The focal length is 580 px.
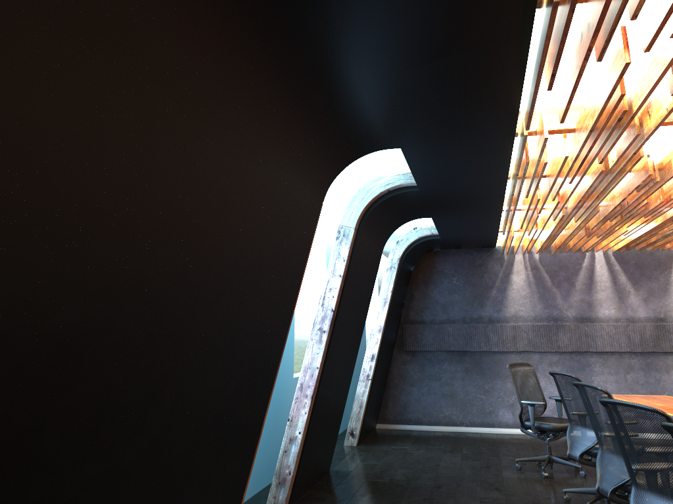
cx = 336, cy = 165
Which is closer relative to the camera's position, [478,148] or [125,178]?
[125,178]

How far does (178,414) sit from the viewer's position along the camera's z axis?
9.86ft

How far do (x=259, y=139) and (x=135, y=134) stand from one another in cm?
111

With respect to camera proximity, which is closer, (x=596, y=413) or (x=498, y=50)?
(x=498, y=50)

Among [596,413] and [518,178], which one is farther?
[518,178]

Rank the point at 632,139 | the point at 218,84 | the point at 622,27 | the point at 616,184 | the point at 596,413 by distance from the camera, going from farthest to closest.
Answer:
the point at 616,184
the point at 596,413
the point at 632,139
the point at 622,27
the point at 218,84

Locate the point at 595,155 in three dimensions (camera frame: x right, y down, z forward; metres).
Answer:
(1.98, -0.07, 4.40)

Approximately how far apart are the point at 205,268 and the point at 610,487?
3.54 m

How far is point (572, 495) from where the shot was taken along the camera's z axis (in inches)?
232

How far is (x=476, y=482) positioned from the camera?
6408mm

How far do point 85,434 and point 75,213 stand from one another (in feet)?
3.13

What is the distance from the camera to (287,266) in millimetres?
4150

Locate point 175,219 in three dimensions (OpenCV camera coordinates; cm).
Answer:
(-73, 25, 262)

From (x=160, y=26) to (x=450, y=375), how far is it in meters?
9.16

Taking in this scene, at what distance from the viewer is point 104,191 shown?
2131 mm

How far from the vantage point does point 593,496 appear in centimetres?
586

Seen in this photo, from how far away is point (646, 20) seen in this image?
107 inches

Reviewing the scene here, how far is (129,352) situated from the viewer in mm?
2473

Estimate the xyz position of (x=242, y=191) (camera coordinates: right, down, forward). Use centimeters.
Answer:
(-53, 14, 322)

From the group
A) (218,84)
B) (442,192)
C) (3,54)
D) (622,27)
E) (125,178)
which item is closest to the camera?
(3,54)

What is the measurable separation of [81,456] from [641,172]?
15.9 ft

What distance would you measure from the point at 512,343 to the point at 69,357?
8987 millimetres

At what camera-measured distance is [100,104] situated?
2.03 metres
